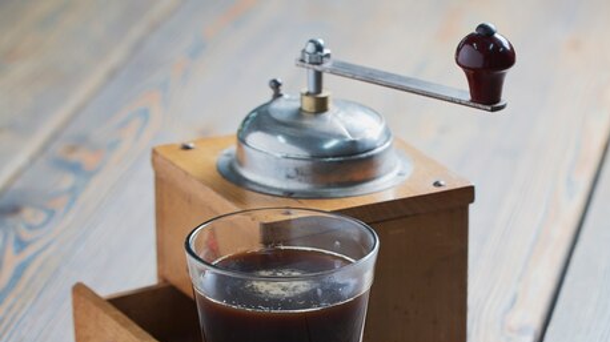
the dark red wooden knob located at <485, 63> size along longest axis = 36 millimetres
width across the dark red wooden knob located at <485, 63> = 26 millimetres
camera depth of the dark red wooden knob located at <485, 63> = 925 millimetres
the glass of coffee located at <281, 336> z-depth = 875 millimetres
